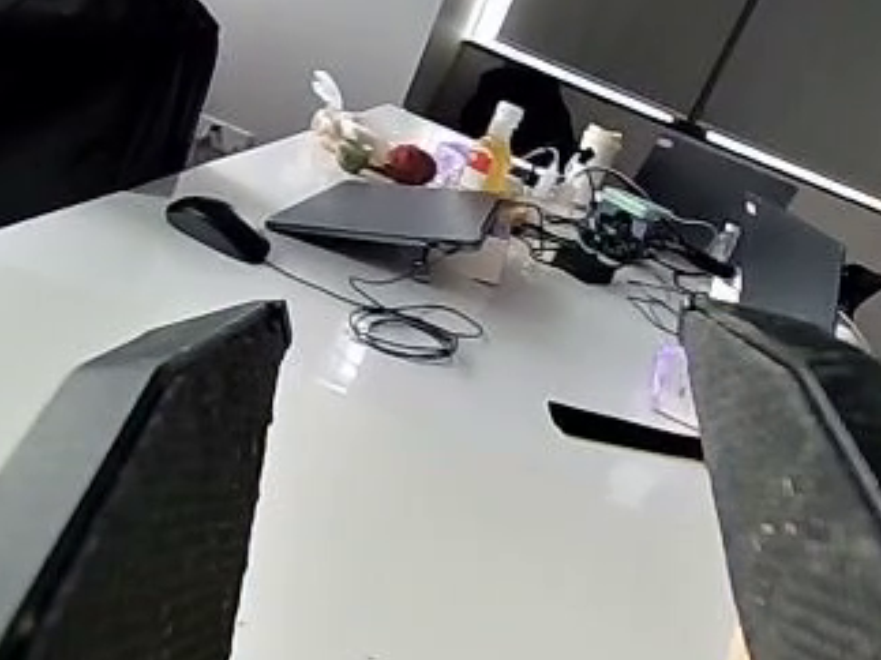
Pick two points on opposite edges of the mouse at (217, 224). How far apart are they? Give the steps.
Real size ≈ 10.5 cm
Endpoints: (172, 202), (267, 249)
Size in the image = √((267 − 172)² + (249 − 202)²) = 106 px
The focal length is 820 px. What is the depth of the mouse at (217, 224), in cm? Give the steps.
Depth = focal length × real size / size in the image = 820 × 10.5 / 106 = 81.2 cm
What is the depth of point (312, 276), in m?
0.815
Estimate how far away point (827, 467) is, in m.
0.066
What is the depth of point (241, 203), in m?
0.939
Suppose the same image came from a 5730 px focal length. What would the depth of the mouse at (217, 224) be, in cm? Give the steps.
Depth = focal length × real size / size in the image = 5730 × 10.5 / 106 = 567.6 cm
